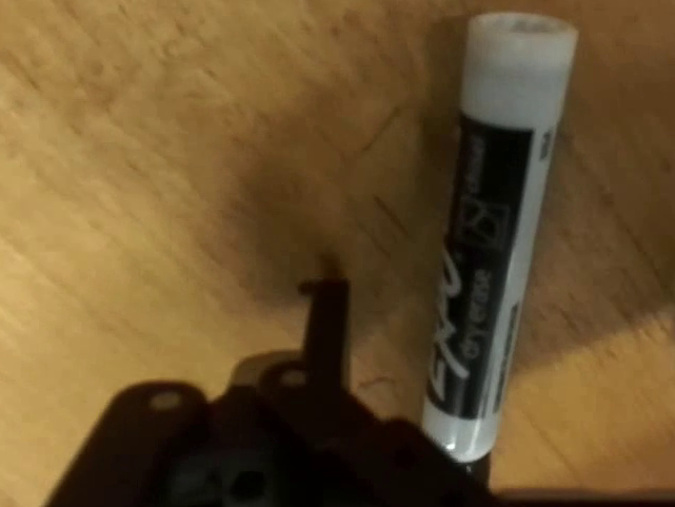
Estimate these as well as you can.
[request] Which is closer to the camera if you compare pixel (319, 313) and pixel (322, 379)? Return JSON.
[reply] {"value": "pixel (322, 379)"}
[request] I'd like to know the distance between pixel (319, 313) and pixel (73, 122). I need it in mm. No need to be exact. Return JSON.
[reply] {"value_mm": 58}
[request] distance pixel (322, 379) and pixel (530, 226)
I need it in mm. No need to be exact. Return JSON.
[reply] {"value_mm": 47}
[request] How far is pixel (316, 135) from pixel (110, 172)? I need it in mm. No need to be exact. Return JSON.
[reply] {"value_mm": 41}
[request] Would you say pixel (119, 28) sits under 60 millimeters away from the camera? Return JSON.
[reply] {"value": false}
